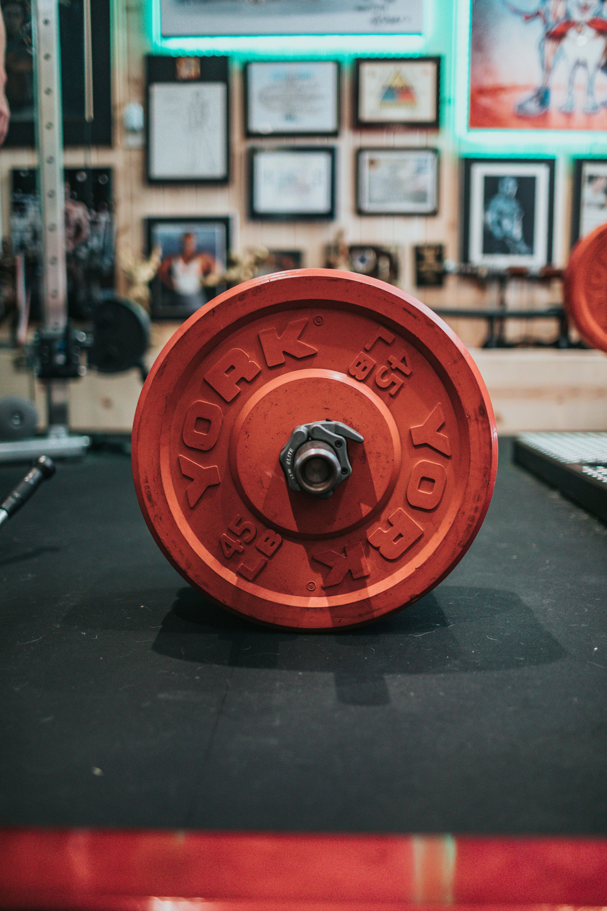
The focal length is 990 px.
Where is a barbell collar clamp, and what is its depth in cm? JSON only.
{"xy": [318, 457], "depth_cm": 118.4}
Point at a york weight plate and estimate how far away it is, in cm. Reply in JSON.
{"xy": [296, 493], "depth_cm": 121.6}
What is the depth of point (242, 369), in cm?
121.8
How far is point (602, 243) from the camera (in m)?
1.644
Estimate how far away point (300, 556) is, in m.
1.225
